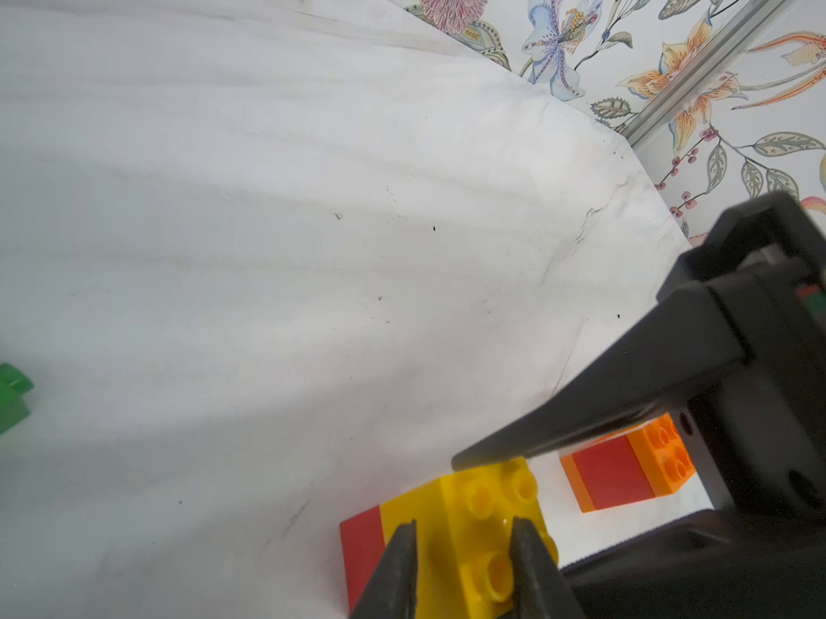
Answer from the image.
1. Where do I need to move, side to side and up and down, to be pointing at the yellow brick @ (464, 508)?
Left by 0.0 in / up by 0.4 in.
